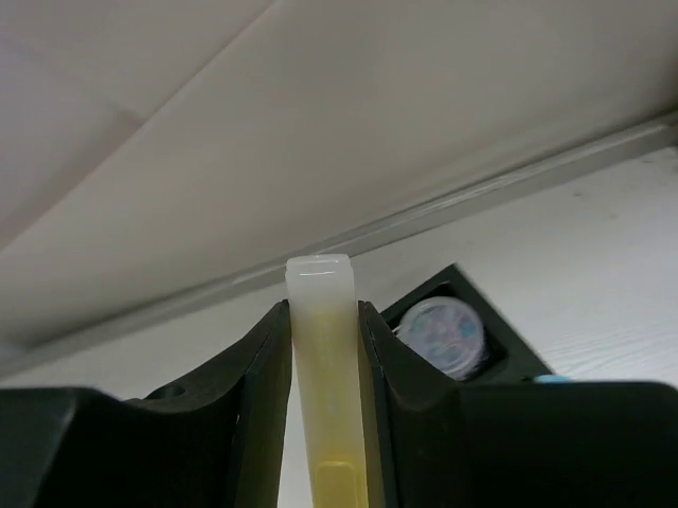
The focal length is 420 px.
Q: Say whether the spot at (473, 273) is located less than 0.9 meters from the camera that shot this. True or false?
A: True.
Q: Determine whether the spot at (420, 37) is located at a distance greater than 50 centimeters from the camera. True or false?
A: False.
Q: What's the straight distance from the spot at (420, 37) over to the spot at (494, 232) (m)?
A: About 0.230 meters.
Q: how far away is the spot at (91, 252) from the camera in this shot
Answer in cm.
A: About 51.3 centimeters.
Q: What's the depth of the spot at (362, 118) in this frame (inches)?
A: About 16.2 inches.
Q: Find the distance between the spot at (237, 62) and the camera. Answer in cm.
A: About 34.2 centimeters.
